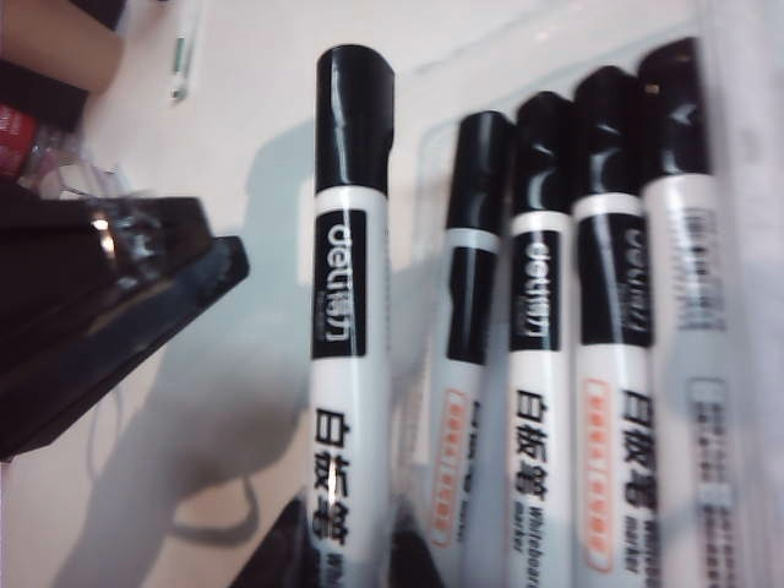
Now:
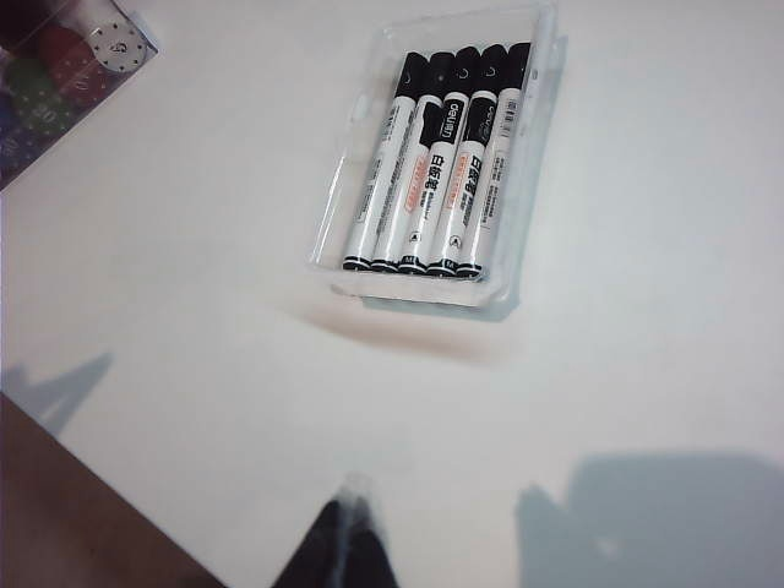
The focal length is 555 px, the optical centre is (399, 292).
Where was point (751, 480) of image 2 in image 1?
out of view
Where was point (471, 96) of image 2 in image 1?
[572, 212]
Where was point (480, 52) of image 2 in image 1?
[569, 96]
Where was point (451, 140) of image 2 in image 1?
[551, 343]
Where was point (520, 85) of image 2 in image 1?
[702, 162]
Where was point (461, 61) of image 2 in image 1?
[530, 131]
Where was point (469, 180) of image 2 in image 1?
[632, 469]
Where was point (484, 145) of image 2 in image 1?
[645, 348]
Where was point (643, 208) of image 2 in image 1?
out of view
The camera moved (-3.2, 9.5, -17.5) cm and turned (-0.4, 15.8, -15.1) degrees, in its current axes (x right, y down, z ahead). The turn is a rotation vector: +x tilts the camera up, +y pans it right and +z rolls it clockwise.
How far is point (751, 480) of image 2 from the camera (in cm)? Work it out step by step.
Same point in image 1: out of view, so can't triangulate
Estimated depth ≈ 20.4 cm
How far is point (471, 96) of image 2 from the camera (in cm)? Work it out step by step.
Same point in image 1: (572, 212)
Lens distortion: small
With the camera's turn undone = (572, 212) rotated by (0.4, -15.8, 15.1) degrees = (430, 238)
Disparity in y = 238 - 96 = 142 px
Pixels from centre = 238 - 292 = -54 px
Depth = (focal length · move down - pixels from centre · move ahead) / disparity = (555 · 9.5 - (-54) · (-17.5)) / 142 = (5272.5 - 945) / 142 = 4327.5 / 142 = 30.5 cm
